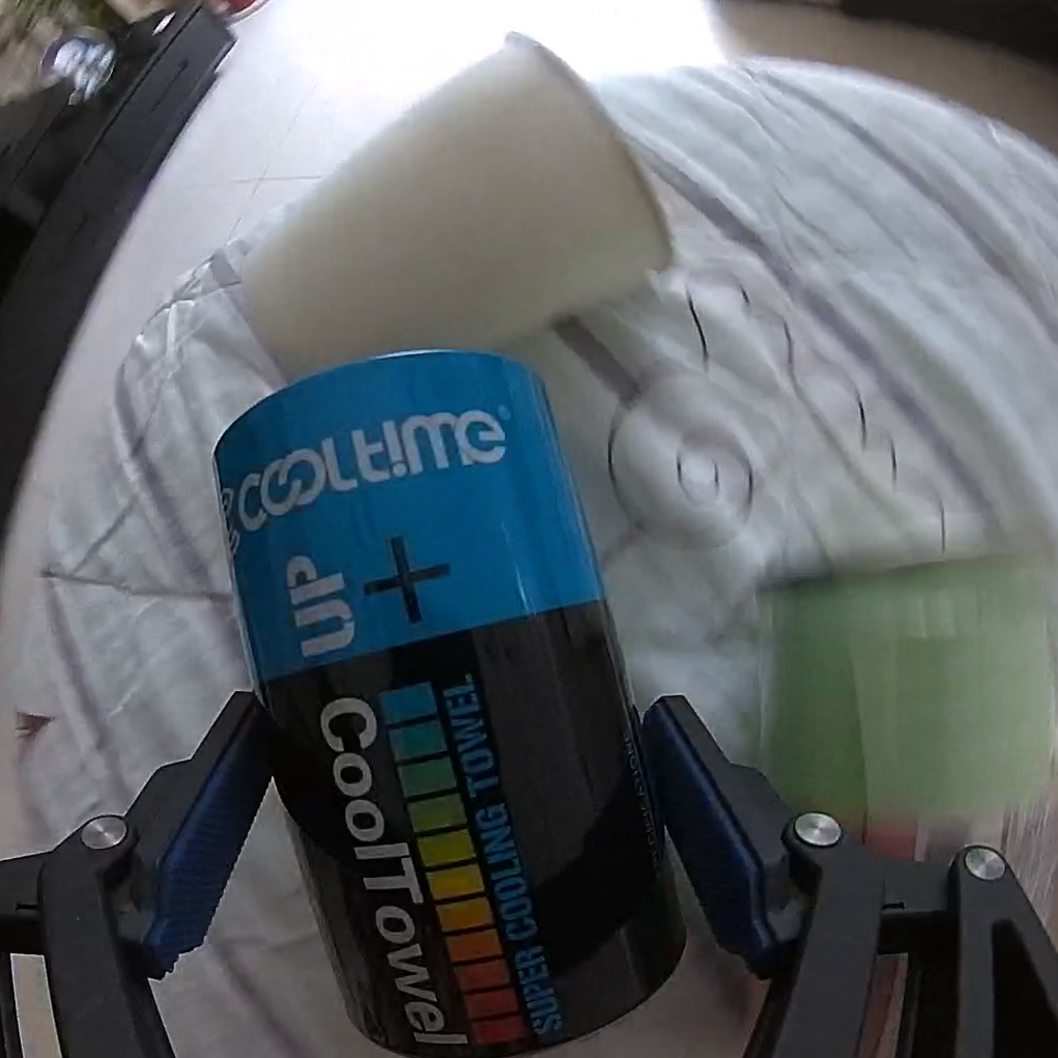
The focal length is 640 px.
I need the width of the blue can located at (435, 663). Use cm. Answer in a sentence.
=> To fit around the blue can located at (435, 663), the fingers should spread 6.0 centimetres.
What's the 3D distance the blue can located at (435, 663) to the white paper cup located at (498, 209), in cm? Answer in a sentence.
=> The real-world distance between the blue can located at (435, 663) and the white paper cup located at (498, 209) is approximately 9.5 centimetres.
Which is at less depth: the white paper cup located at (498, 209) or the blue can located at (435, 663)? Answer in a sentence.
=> Out of the white paper cup located at (498, 209) and the blue can located at (435, 663), closest to the camera is the blue can.
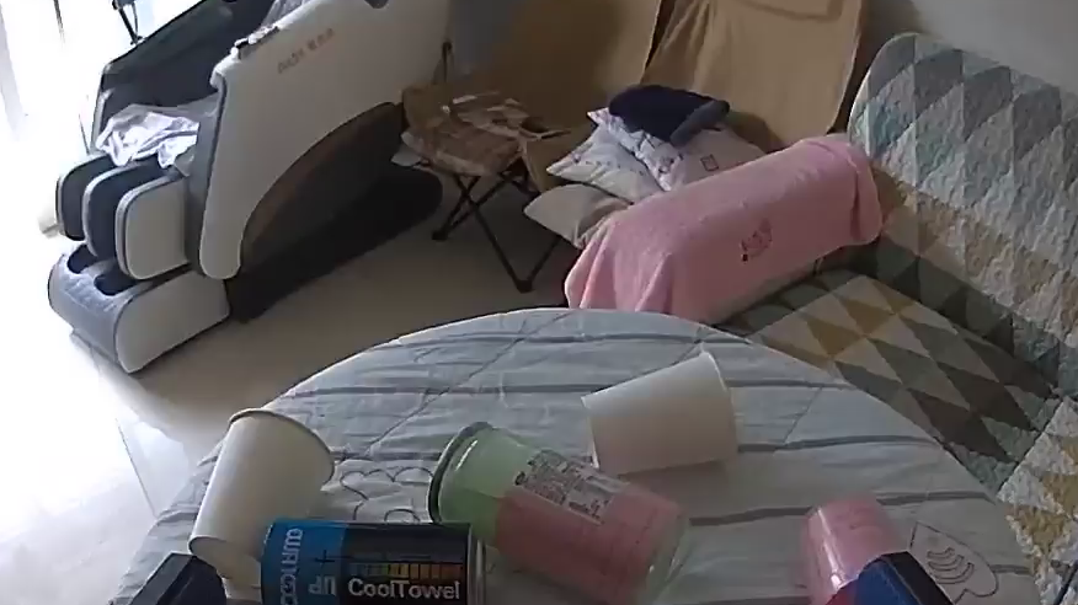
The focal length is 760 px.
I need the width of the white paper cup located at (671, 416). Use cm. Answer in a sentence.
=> To fit around the white paper cup located at (671, 416), the fingers should spread 6.0 centimetres.
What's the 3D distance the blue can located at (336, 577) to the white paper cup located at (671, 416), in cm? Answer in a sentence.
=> The real-world distance between the blue can located at (336, 577) and the white paper cup located at (671, 416) is approximately 22.2 centimetres.
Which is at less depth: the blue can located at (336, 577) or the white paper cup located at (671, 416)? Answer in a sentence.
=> Out of the blue can located at (336, 577) and the white paper cup located at (671, 416), closest to the camera is the blue can.
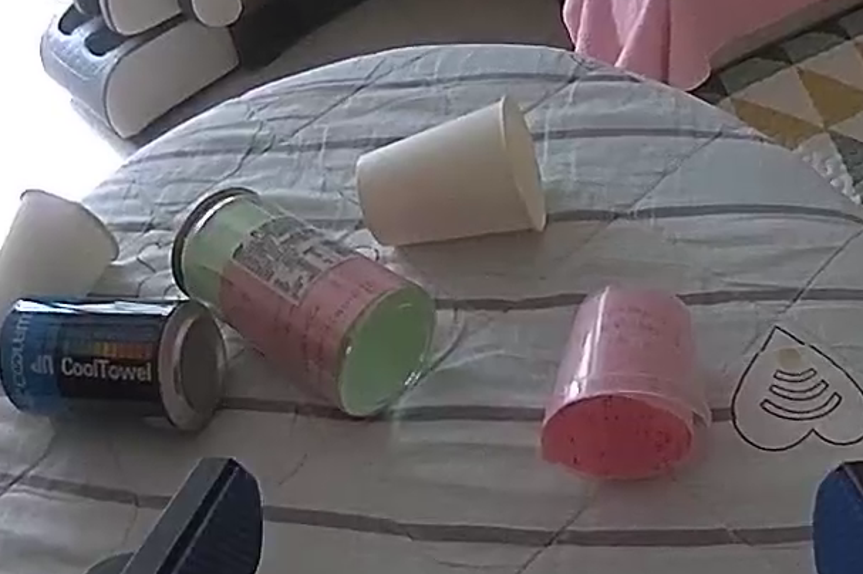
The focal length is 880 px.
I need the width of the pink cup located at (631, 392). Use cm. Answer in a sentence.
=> To fit around the pink cup located at (631, 392), the fingers should spread 6.1 centimetres.
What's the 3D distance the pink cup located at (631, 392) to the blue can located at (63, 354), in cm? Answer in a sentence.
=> The real-world distance between the pink cup located at (631, 392) and the blue can located at (63, 354) is approximately 27.6 centimetres.
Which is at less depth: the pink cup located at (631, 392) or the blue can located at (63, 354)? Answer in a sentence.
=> Out of the pink cup located at (631, 392) and the blue can located at (63, 354), closest to the camera is the pink cup.
